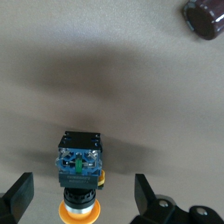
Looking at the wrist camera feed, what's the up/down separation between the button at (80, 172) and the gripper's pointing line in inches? Estimate: 0.5 in up.
